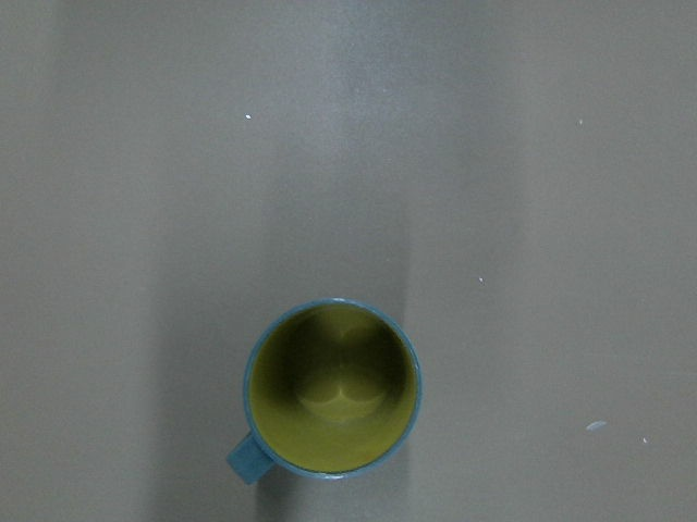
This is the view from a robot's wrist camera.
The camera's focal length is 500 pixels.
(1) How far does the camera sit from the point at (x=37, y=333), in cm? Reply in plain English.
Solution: The depth of the point at (x=37, y=333) is 32.5 cm.
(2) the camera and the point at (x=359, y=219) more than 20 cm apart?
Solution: Yep.
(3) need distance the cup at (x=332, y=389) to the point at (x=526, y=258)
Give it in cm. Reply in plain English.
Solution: The cup at (x=332, y=389) and the point at (x=526, y=258) sit about 14.8 cm from each other.
